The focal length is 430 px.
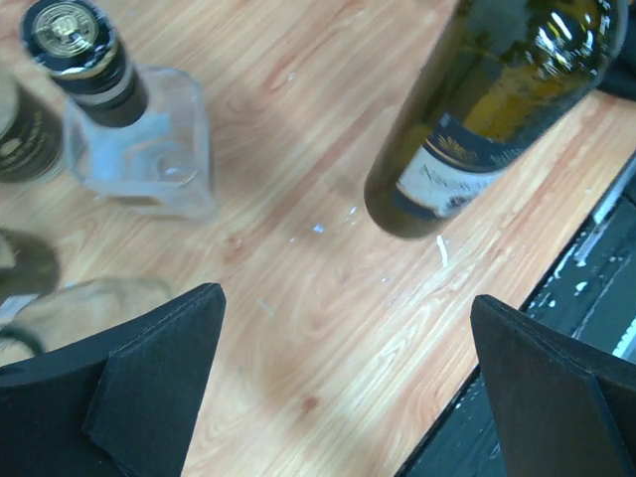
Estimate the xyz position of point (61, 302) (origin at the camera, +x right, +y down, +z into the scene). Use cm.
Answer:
(-12.4, 3.1, 21.6)

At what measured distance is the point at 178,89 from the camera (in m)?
0.237

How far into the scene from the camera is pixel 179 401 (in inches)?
4.55

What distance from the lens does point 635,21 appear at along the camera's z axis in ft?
1.616

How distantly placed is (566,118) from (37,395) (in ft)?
1.880

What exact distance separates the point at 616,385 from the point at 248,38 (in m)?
0.457

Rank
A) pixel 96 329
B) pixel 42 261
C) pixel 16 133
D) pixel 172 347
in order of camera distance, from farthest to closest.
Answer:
pixel 42 261 → pixel 16 133 → pixel 96 329 → pixel 172 347

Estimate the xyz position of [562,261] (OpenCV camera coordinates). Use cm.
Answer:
(28.5, 2.7, 47.7)

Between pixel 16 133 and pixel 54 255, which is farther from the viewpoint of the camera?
pixel 54 255

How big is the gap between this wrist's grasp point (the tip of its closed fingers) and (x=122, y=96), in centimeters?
11.7

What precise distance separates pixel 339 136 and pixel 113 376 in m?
0.394

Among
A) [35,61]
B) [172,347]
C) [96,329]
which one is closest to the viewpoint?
[172,347]

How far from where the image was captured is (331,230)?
1.443 feet

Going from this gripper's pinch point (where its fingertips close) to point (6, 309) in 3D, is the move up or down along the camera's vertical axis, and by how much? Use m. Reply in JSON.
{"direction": "down", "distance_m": 0.032}

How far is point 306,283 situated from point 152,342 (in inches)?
13.11

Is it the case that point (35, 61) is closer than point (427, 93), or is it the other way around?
point (35, 61)

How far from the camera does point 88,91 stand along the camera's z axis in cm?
16.0

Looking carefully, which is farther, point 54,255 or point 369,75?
point 369,75

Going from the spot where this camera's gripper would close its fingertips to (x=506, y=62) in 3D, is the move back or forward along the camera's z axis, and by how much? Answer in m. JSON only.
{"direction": "forward", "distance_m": 0.021}

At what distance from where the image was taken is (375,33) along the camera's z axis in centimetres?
46.6

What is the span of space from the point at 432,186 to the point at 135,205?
0.193 m

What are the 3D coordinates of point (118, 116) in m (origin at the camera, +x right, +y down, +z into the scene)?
(-0.083, -0.051, 0.185)

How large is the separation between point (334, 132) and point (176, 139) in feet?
0.792

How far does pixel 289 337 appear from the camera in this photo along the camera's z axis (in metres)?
0.424

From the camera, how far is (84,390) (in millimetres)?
76

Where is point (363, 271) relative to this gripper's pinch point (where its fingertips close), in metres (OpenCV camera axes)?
(0.038, 0.014, 0.292)

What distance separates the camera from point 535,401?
0.302 feet
